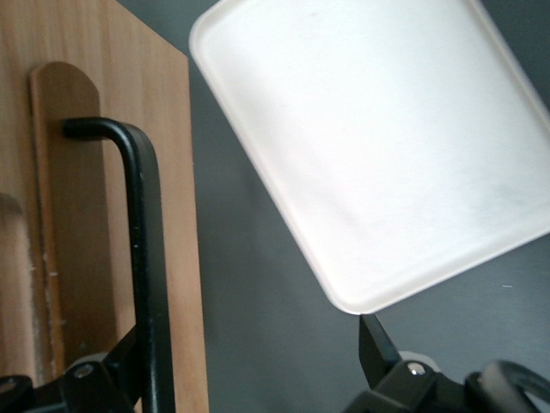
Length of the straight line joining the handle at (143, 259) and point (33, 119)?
Looks like 6.3 cm.
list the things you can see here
a white tray, a wooden panel with a black handle, a dark grey surface and some black gripper parts.
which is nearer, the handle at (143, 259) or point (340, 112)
Closer: the handle at (143, 259)
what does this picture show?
it's a close view from a gripper of a black handle on a wooden panel, next to a white tray on a dark grey surface.
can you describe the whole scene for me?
a light wooden board or door stands on the left, with a darker wood strip and a black bar handle on it. a white tray with rounded corners lies at an angle on a dark grey surface at the upper right. black gripper parts poke in along the bottom edge.
